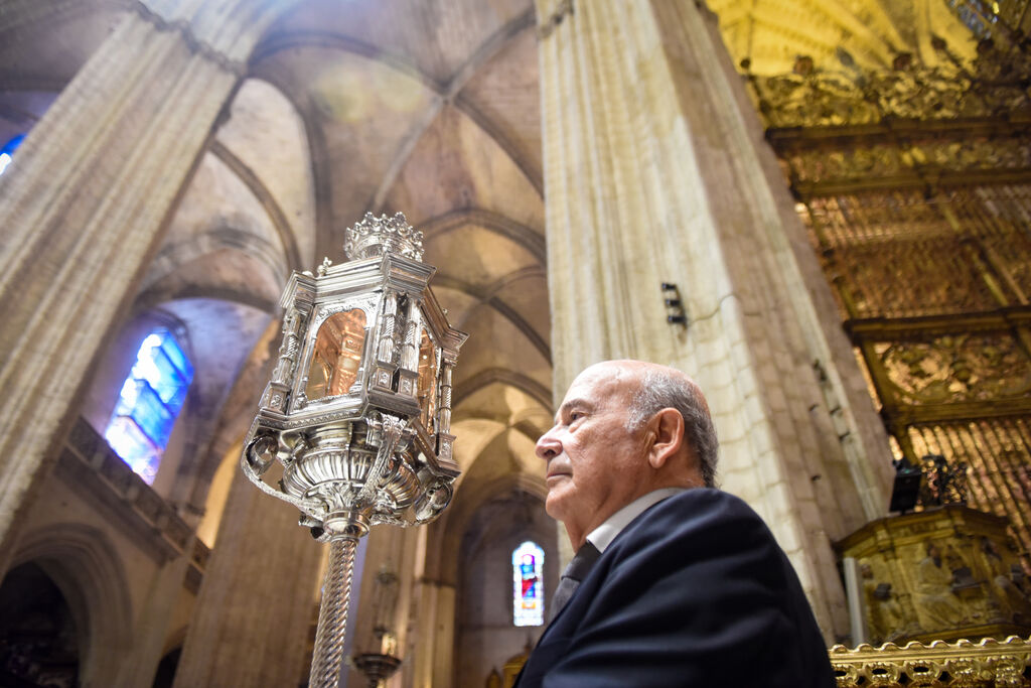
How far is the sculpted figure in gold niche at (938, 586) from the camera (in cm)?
268.6
